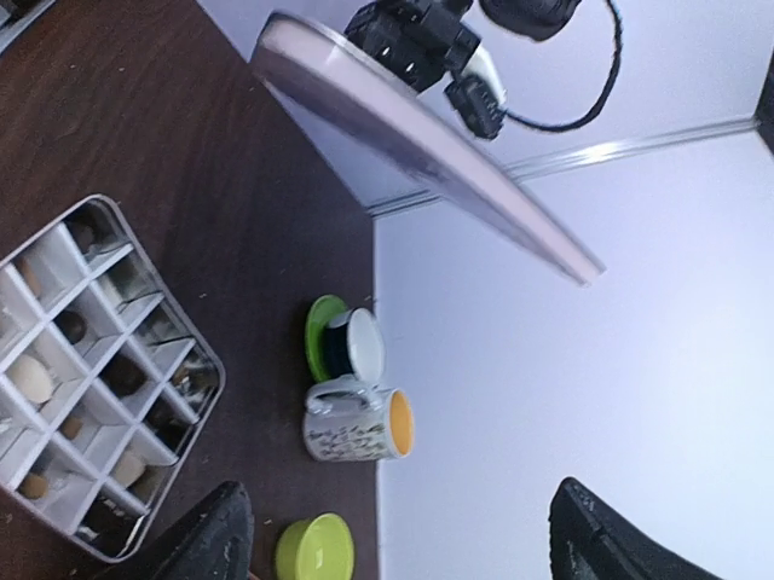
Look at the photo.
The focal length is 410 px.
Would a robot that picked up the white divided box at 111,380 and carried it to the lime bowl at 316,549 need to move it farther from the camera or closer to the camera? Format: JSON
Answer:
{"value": "farther"}
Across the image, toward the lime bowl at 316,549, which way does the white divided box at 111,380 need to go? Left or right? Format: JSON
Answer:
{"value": "right"}
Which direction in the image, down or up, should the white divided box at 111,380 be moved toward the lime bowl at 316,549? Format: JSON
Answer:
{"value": "down"}
